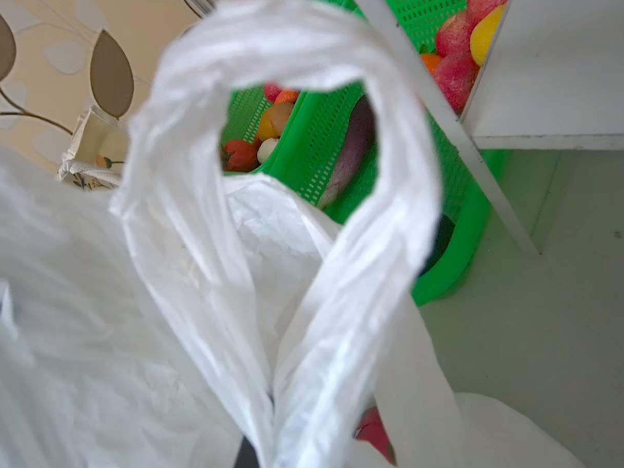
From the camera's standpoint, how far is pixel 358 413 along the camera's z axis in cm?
7.7

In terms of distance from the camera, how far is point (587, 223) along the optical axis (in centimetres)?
30.1

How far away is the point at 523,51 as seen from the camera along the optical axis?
20.4 cm

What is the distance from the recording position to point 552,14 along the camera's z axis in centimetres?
20.3

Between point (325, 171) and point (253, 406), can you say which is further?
point (325, 171)

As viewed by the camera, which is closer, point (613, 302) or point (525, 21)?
point (525, 21)

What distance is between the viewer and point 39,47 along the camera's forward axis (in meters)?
0.553

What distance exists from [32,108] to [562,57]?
73.9 cm

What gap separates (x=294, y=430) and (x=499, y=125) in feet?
0.598

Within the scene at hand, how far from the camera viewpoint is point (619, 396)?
0.830ft

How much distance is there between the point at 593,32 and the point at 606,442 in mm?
231

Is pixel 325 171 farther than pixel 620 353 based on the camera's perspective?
Yes

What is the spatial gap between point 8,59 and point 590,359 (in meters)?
0.839

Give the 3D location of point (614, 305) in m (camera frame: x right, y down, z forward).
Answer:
(0.210, 0.046, 0.271)

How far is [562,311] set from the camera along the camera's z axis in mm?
288

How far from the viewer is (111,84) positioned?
2.094 feet

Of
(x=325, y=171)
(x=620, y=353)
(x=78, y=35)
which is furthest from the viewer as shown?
(x=78, y=35)

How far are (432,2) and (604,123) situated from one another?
1.143 ft

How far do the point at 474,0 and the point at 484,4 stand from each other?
0.040 feet

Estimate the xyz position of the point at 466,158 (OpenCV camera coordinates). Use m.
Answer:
(0.091, -0.043, 0.217)

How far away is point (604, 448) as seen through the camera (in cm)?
24.8

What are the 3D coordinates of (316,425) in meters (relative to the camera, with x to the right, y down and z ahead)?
(0.000, 0.037, 0.075)

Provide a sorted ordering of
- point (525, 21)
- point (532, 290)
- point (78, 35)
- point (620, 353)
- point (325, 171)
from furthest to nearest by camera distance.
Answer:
point (78, 35) > point (325, 171) > point (532, 290) > point (620, 353) > point (525, 21)
